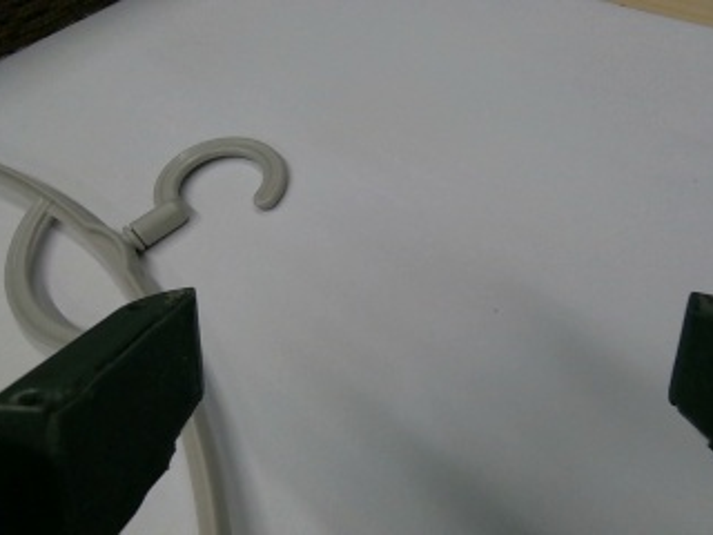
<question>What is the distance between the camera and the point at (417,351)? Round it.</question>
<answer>18 cm</answer>
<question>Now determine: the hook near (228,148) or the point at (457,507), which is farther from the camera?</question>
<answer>The hook near (228,148)</answer>
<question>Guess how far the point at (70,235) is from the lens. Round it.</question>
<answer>25 cm</answer>
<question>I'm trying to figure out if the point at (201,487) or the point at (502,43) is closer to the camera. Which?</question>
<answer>The point at (201,487)</answer>
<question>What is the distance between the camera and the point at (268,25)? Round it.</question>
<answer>35 cm</answer>
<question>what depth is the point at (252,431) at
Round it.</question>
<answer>18 cm</answer>
